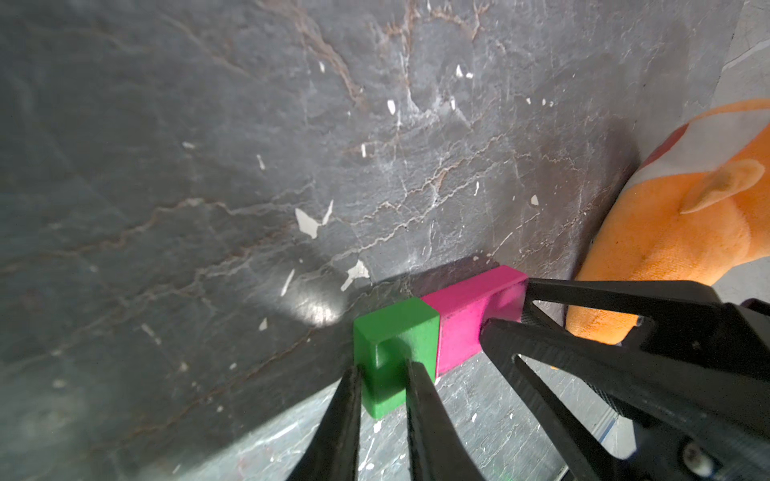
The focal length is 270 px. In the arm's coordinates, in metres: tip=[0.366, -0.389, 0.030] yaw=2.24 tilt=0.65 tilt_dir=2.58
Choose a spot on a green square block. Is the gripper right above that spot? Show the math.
Green square block: at (396, 333)
Spot straight below the gripper: (384, 382)
Error right in the image: about 0.000 m
Error up in the image: about 0.023 m
Image right, in the arm's axes = (cos(yaw), sin(yaw)) = (cos(2.24), sin(2.24)) = (-0.620, 0.784)
Image up, in the arm's axes = (-sin(yaw), cos(yaw)) = (-0.784, -0.620)
Move = error right * image right + error up * image up = 0.000 * (-0.620, 0.784) + 0.023 * (-0.784, -0.620) = (-0.018, -0.014) m
Target = tip + move = (0.366, -0.389) + (-0.018, -0.014) = (0.348, -0.403) m
Length of the move = sqrt((-0.018)^2 + (-0.014)^2) = 0.023 m
Lined up (within 0.02 m)? 0.023 >= 0.02, so no
